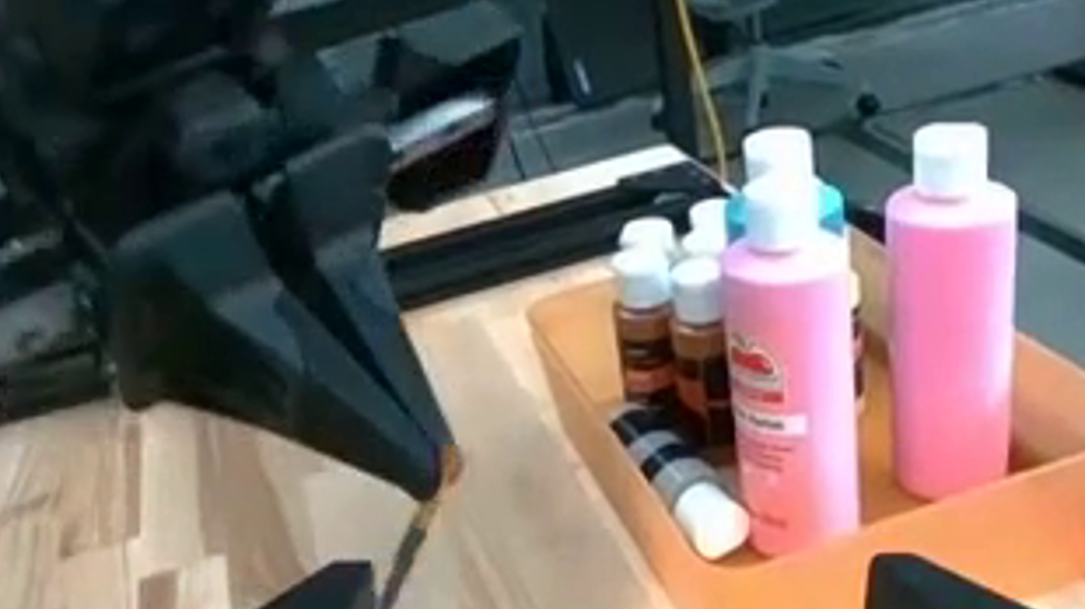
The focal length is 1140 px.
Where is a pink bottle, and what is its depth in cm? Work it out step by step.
Position in the image: (950, 215)
Edge pixels: (890, 311), (1013, 311)
Apparent size = 1013 − 890 = 123 px
True size ≈ 4.8 cm
Depth = focal length × true size / apparent size = 1140 × 4.8 / 123 = 44.5 cm
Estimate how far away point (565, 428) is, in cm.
60.7
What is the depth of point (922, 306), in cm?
45.8
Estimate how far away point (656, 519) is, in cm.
44.6
